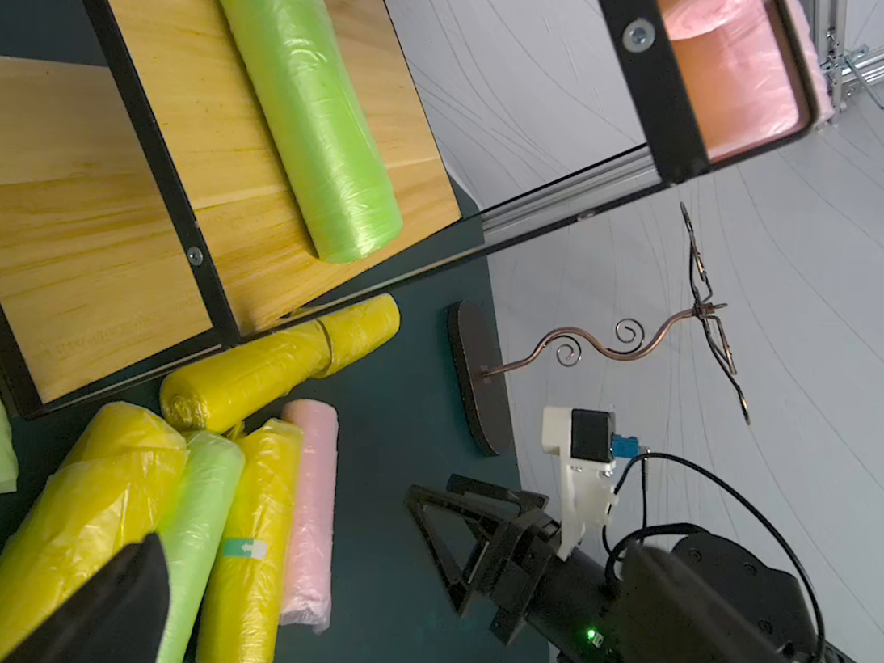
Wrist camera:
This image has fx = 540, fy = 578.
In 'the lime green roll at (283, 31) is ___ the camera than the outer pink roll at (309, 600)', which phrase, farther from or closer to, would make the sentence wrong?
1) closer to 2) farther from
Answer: 2) farther from
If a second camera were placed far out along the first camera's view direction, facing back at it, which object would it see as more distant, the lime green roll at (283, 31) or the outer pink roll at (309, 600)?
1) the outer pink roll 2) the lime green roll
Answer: 2) the lime green roll
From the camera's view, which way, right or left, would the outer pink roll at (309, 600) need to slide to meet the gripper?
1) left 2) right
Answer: 2) right
